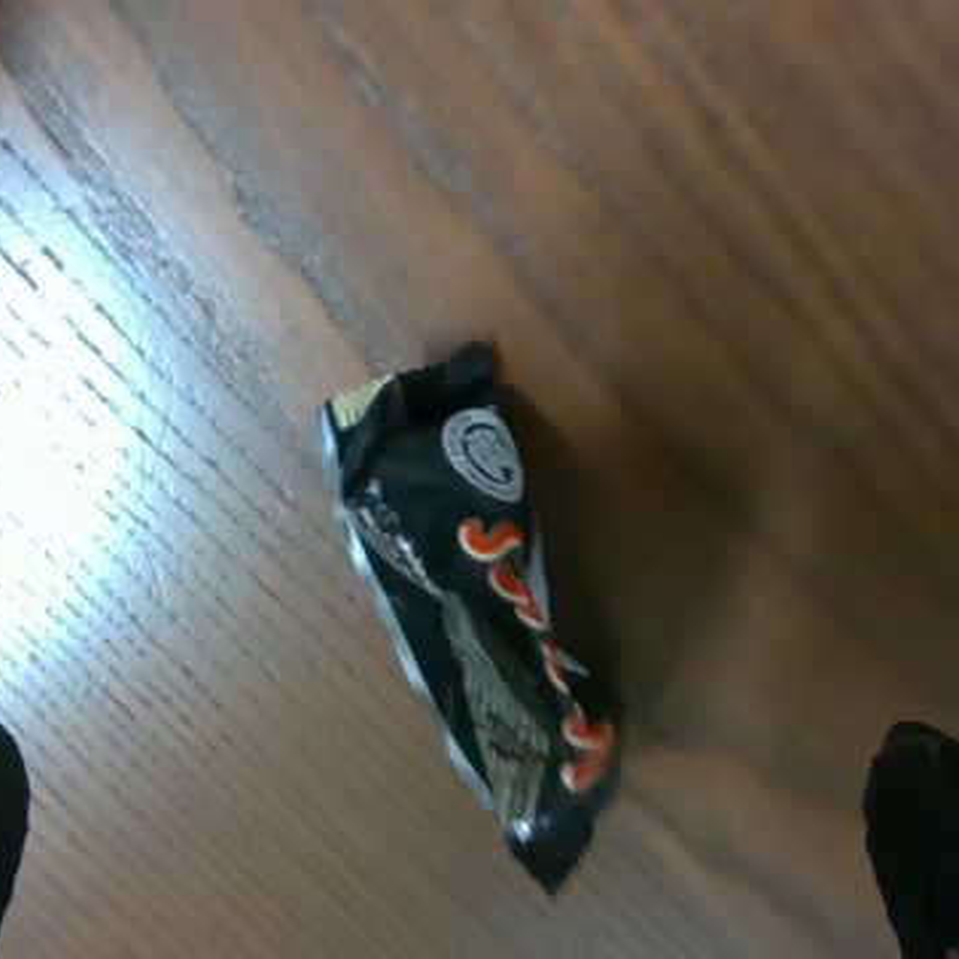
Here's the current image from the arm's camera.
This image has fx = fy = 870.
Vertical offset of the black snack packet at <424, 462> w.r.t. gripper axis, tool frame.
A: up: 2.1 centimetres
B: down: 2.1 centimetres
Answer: A: up: 2.1 centimetres
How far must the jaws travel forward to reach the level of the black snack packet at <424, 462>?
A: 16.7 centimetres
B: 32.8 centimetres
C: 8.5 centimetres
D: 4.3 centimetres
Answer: D: 4.3 centimetres
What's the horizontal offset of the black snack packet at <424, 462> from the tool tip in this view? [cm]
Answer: Left: 0.3 centimetres
